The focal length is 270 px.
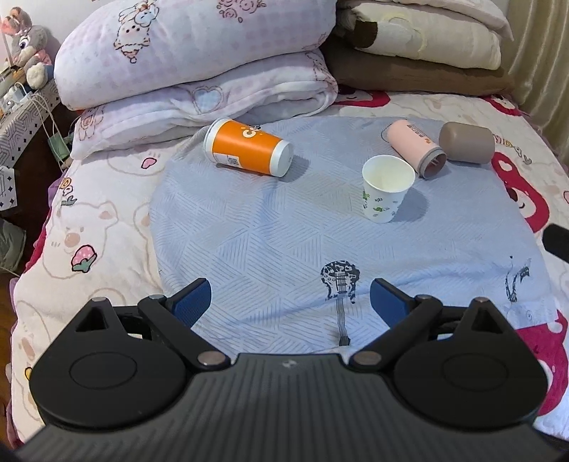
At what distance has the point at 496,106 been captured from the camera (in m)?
0.600

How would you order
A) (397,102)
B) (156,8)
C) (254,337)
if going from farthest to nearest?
1. (397,102)
2. (156,8)
3. (254,337)

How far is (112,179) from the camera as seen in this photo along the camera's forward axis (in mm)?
497

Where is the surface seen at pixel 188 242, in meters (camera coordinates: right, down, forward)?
(-0.151, 0.036, 0.384)

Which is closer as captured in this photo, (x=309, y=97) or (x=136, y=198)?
(x=136, y=198)

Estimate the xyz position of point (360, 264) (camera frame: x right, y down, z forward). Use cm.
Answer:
(9.8, 6.2, 34.5)

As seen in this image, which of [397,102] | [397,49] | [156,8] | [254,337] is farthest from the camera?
[397,102]

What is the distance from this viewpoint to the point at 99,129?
468 millimetres

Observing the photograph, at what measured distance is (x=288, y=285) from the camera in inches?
13.19

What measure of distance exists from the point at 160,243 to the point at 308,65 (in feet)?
1.490

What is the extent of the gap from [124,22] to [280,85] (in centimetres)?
36.9

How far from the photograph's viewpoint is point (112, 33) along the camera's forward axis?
0.345m

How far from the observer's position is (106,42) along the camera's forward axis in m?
0.347

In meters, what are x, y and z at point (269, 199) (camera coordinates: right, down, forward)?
(-0.029, -0.031, 0.418)

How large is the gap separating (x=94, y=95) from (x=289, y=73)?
42.8 cm

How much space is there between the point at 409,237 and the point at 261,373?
36.1cm

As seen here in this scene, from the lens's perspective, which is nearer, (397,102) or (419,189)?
(419,189)

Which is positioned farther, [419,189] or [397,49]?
[397,49]

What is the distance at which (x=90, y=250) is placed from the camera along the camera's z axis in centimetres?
39.8

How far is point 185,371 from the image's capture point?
53 millimetres

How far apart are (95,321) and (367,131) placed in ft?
1.795

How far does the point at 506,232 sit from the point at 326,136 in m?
0.394

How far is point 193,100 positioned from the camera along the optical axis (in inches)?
20.18
